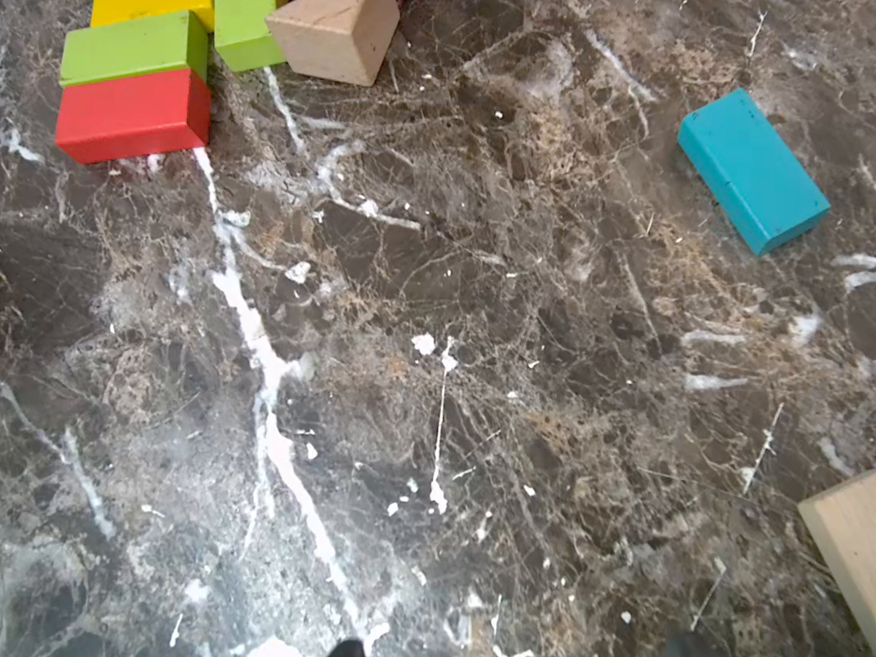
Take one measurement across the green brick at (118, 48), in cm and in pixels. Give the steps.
True size ~ 6.5 cm
Edge pixels: (64, 51), (207, 45)
Size in pixels = sqrt((207 - 64)**2 + (51 - 45)**2) = 143 px
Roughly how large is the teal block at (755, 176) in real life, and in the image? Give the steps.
True size ~ 6.2 cm
Edge pixels: (707, 105), (797, 237)
Size in pixels = sqrt((797 - 707)**2 + (237 - 105)**2) = 160 px
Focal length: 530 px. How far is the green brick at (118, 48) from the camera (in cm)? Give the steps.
Distance = focal length * true size / size in pixels = 530 * 6.5 / 143 = 24.1 cm
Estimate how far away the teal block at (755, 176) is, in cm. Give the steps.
Distance = focal length * true size / size in pixels = 530 * 6.2 / 160 = 20.5 cm
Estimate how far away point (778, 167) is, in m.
0.21
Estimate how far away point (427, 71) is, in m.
0.25
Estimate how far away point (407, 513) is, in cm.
19.7
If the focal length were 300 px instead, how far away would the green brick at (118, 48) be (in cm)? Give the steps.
Distance = focal length * true size / size in pixels = 300 * 6.5 / 143 = 13.6 cm
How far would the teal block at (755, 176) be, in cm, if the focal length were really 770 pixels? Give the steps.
Distance = focal length * true size / size in pixels = 770 * 6.2 / 160 = 29.8 cm
